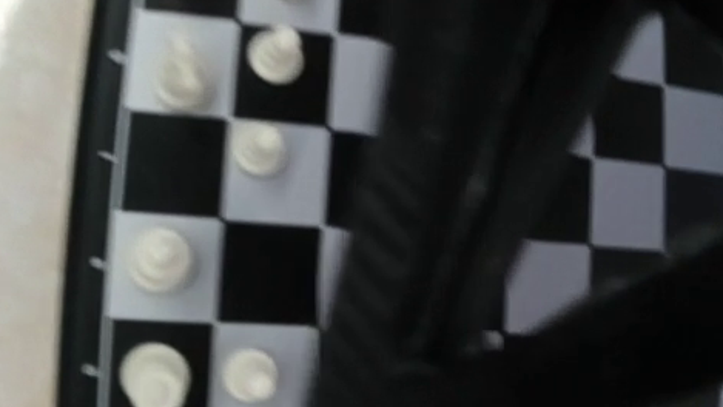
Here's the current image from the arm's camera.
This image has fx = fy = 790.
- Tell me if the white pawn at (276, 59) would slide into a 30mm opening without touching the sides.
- yes
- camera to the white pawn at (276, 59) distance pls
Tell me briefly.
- About 241mm from the camera.
